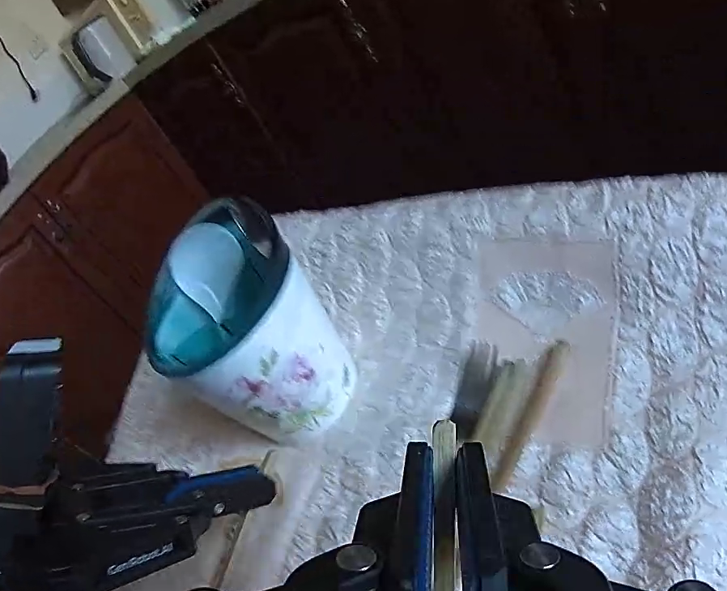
Out of pixel x=433, y=66 and pixel x=288, y=92, which one is the farther away?
pixel x=288, y=92

what is distance of pixel x=448, y=151 to the camera
Answer in cm. Digits only.
103.5

How much distance lies between pixel x=288, y=92 and pixel x=726, y=274, point to point, in cm? Digits only.
103.8

Does pixel x=726, y=274 lie beyond 40 centimetres of the camera? Return a boolean.
False

